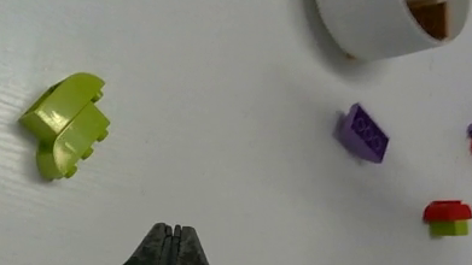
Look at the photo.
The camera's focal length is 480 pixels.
From the camera's view, a person staring at the green lego at pixel 64,118 hears 'look at the purple brick at pixel 360,135'. Which way do they turn, right or left? Answer: right
When swapping the green lego at pixel 64,118 and the purple brick at pixel 360,135, which object travels toward the right of the frame: the purple brick at pixel 360,135 or the green lego at pixel 64,118? Answer: the green lego
Comparing closeness to the camera, which of these claims is a mistake: the purple brick at pixel 360,135 is nearer or the green lego at pixel 64,118 is nearer? Answer: the purple brick is nearer
If a function returns true when its first argument is farther from the camera, does `check(the purple brick at pixel 360,135, the green lego at pixel 64,118)` return true? Answer: yes
